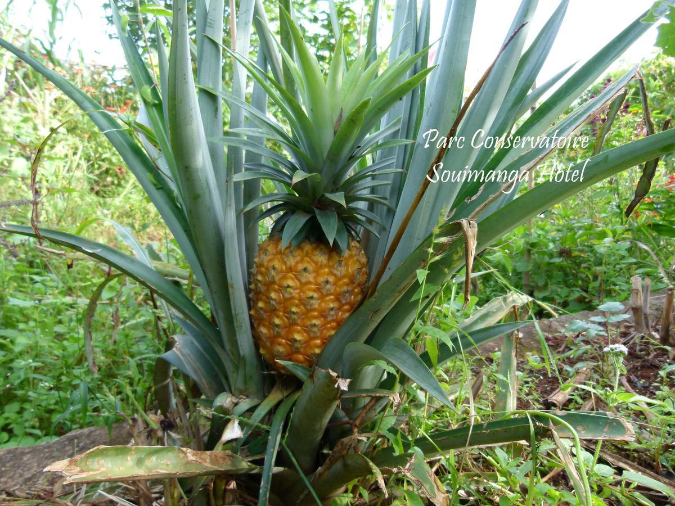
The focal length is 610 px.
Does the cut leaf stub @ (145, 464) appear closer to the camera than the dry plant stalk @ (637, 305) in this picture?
Yes
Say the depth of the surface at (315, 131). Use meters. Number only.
0.634
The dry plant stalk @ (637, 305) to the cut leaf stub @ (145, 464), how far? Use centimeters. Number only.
83.4
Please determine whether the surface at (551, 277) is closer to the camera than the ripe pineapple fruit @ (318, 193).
No
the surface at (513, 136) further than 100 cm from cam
No
